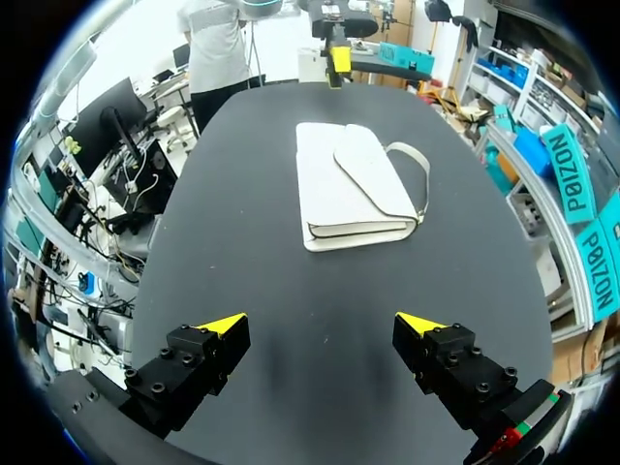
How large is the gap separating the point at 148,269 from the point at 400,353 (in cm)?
33.0

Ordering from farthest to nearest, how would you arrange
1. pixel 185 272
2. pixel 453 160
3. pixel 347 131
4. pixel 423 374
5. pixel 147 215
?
1. pixel 147 215
2. pixel 453 160
3. pixel 347 131
4. pixel 185 272
5. pixel 423 374

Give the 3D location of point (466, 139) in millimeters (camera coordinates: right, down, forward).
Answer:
(1645, -1142, 1680)

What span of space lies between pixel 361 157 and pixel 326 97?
397mm

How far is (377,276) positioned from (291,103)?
0.51 metres

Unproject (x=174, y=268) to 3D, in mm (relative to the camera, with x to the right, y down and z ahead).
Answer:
(-202, 39, 229)

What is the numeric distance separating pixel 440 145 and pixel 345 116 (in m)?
0.24

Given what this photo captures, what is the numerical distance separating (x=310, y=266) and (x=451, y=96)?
12.694ft

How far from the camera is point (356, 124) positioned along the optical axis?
409 mm

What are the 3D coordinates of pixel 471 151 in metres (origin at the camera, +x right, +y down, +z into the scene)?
(0.397, -0.236, 0.397)

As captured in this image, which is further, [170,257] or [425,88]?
[425,88]

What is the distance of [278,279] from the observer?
0.23 meters

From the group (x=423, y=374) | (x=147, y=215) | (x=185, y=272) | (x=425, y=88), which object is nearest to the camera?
(x=423, y=374)

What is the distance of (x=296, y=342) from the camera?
19.3 cm

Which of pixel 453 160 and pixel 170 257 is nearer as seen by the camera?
pixel 170 257

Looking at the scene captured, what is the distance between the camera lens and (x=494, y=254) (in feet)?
0.81

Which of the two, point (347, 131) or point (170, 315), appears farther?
point (347, 131)

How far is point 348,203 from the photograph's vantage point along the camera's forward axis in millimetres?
215

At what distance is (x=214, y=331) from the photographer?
0.08 meters

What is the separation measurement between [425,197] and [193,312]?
14.70 inches

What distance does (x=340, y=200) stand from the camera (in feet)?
0.71

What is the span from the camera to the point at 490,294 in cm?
21.3

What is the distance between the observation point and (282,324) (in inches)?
7.97
